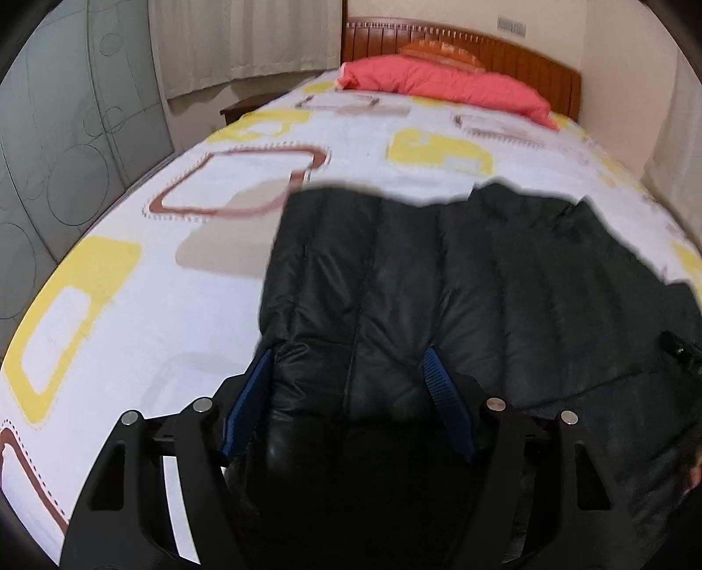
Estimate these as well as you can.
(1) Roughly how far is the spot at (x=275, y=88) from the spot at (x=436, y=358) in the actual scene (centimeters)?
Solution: approx. 171.1 cm
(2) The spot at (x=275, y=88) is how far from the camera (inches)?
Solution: approx. 49.1 in
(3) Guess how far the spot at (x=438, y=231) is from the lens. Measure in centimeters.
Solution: approx. 17.9 cm
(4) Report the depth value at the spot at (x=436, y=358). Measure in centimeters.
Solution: approx. 10.3 cm
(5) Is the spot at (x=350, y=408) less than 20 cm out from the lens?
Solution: yep
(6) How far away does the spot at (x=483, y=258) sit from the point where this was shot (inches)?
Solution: approx. 6.4 in
